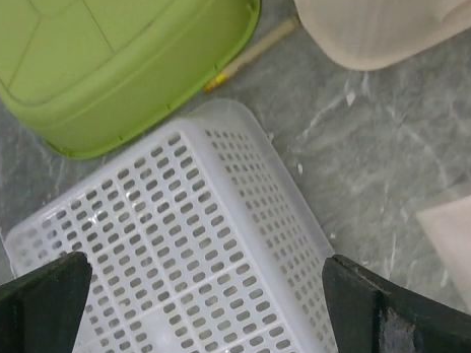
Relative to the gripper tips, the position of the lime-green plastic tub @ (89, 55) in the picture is higher.
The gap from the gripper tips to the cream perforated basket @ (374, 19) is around 23 cm.
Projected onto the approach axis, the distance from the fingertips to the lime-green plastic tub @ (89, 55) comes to 23 cm.
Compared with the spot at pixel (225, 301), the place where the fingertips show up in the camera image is higher.
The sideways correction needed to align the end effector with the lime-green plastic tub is 11 cm left.
